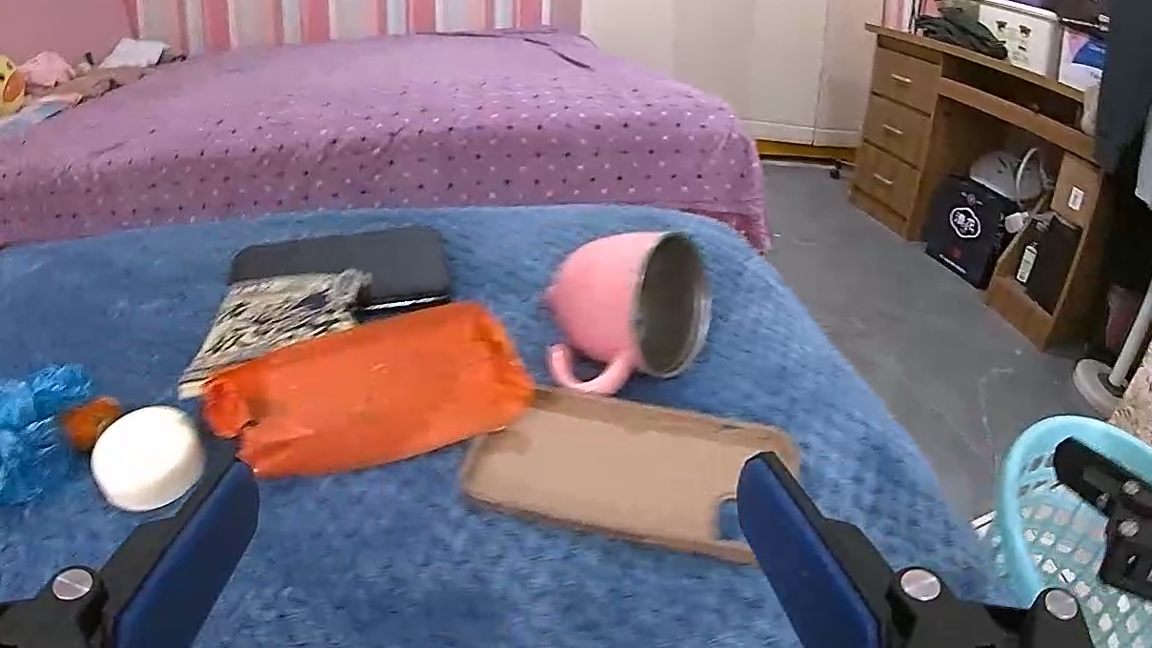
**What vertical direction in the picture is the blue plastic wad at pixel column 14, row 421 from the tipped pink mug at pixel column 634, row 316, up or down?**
Down

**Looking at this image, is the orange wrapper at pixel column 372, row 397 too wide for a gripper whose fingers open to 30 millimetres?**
Yes

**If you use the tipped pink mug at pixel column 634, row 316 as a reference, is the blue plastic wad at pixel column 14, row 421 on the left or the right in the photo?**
Left

